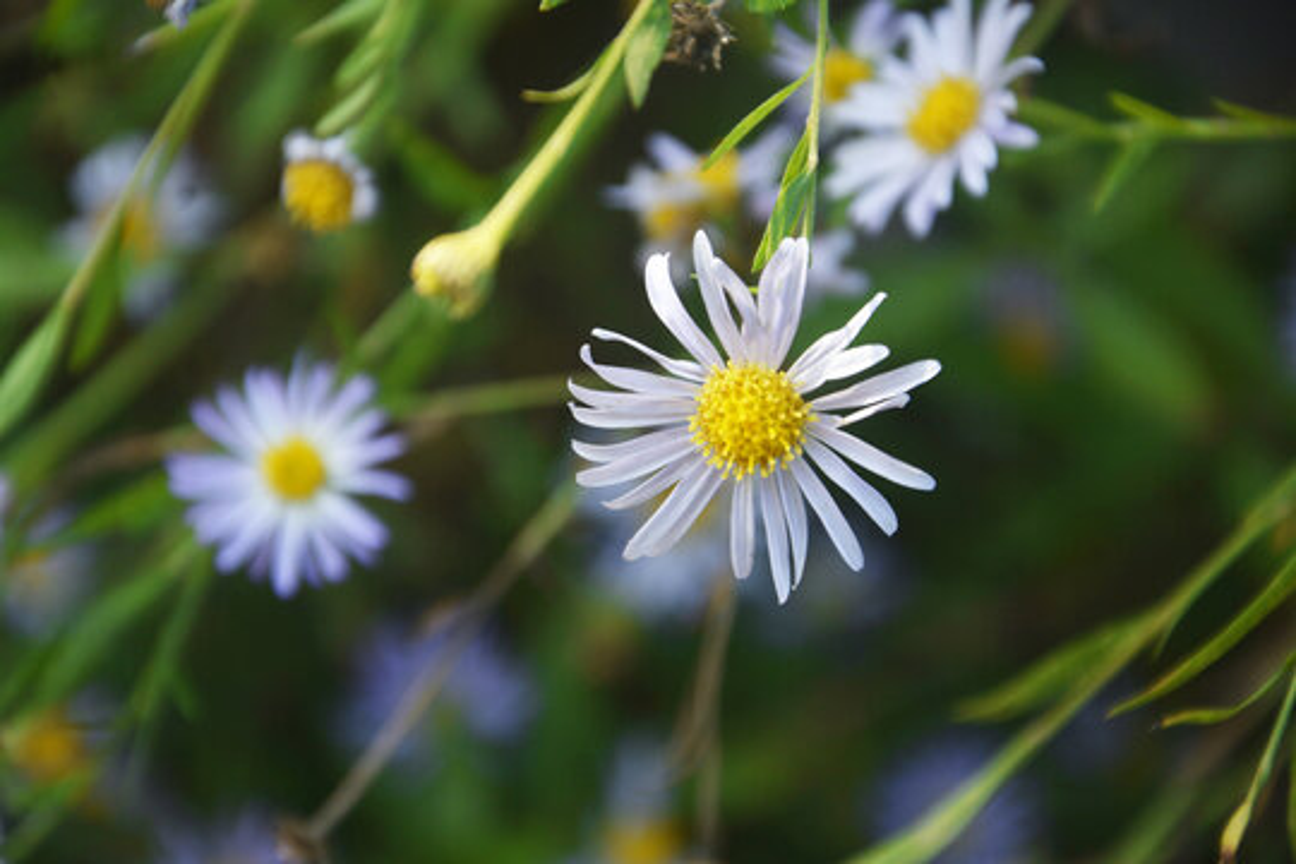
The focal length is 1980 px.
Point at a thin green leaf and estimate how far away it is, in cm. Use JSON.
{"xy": [1047, 678], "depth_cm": 17.5}
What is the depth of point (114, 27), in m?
0.192
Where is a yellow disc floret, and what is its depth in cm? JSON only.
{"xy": [750, 418], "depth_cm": 15.3}
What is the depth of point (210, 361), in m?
0.266
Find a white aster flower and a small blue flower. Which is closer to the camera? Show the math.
White aster flower: at (745, 416), depth ≈ 15.2 cm
Small blue flower: at (462, 694), depth ≈ 26.3 cm
Depths: 15.2 < 26.3
Closer: white aster flower
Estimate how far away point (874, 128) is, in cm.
18.0
